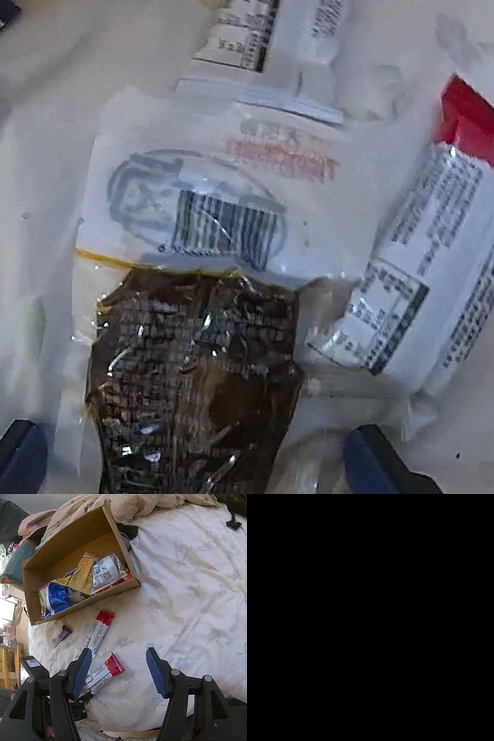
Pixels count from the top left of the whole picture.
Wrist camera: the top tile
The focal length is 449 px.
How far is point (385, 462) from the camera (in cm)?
8.5
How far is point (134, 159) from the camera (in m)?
0.101
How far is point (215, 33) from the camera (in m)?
0.101
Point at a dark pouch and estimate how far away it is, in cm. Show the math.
Pixel: (192, 447)
Opposite edges: (99, 439), (277, 453)
Span in pixels = √((277 - 99)² + (453 - 439)²) = 179 px
Physical span ≈ 3.7 cm
Distance from the camera = focal length × physical span / span in pixels = 449 × 3.7 / 179 = 9.3 cm
